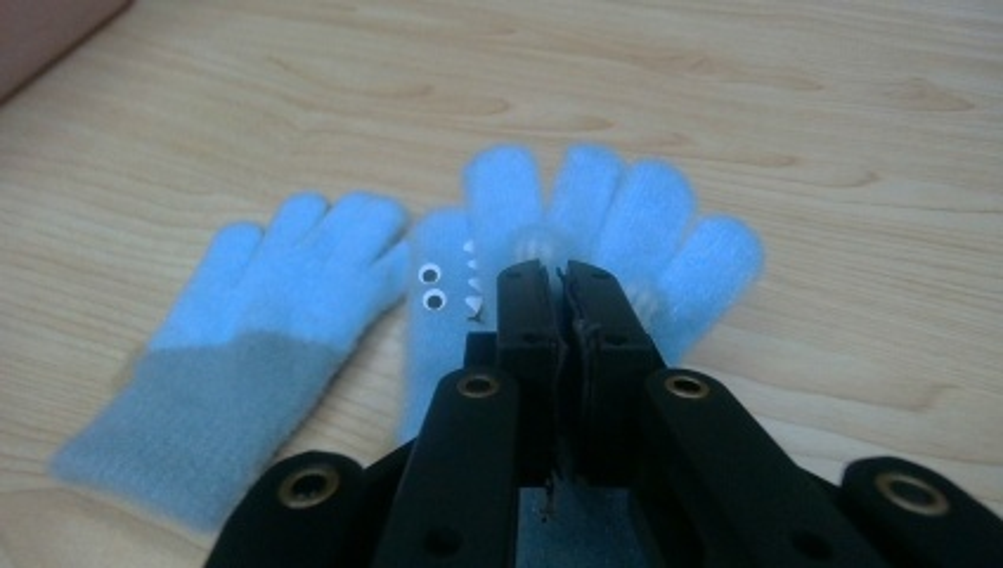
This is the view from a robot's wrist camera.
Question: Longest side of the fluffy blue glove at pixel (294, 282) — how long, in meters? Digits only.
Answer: 0.126

